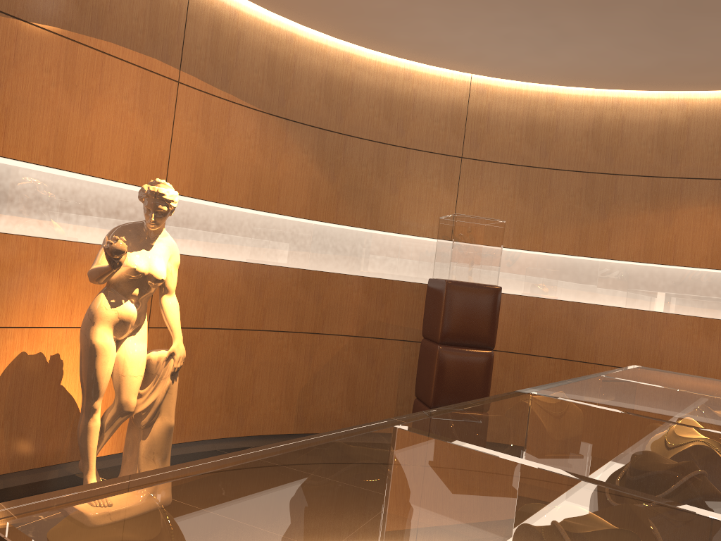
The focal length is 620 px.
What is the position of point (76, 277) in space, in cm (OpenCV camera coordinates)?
(-170, 4, 375)

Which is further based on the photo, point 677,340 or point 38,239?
point 677,340

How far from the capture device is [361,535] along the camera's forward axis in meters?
0.55

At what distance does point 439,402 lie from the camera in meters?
4.63

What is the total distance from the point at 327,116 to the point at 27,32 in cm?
230

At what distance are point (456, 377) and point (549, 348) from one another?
1.31 metres

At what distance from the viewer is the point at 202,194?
4.44 meters

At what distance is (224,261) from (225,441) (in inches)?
54.9

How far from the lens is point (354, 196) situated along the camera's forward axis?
5248 mm

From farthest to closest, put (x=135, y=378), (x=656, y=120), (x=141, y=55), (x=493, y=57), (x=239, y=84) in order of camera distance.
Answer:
(x=656, y=120) → (x=493, y=57) → (x=239, y=84) → (x=141, y=55) → (x=135, y=378)

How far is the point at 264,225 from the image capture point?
190 inches

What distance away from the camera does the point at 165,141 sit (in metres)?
4.17

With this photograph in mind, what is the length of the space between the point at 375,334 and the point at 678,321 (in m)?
2.54

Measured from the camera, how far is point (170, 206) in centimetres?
335

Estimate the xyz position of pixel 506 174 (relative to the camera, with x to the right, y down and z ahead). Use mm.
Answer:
(1303, -857, 5571)

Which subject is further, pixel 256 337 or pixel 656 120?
pixel 656 120

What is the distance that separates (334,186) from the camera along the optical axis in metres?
5.16

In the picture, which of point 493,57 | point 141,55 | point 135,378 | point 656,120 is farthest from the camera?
point 656,120

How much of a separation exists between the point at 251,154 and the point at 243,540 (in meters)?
4.40

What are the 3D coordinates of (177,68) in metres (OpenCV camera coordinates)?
(-1.23, -1.35, 4.19)

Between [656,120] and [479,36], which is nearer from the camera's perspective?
[479,36]

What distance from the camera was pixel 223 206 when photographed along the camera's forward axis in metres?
4.59

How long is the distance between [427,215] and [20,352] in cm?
332
